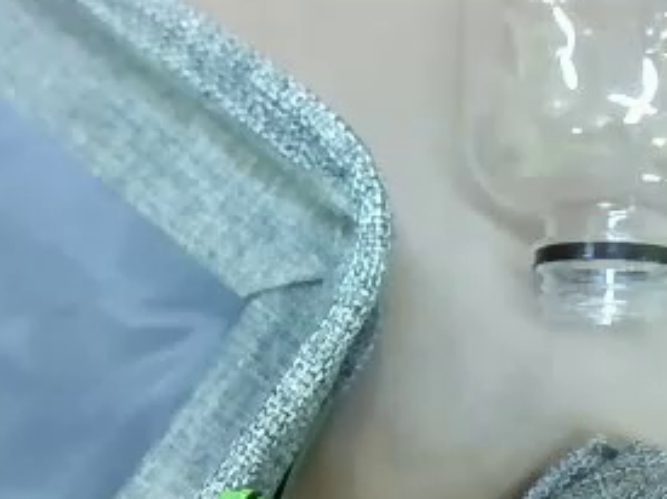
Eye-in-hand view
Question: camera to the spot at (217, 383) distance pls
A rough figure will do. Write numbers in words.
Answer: two hundred forty-four millimetres

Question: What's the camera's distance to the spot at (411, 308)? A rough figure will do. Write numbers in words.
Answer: two hundred sixty-one millimetres

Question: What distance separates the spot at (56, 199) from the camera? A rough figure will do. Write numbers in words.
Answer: two hundred sixty millimetres

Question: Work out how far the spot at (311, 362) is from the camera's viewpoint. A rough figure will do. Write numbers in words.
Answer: one hundred fifty-nine millimetres

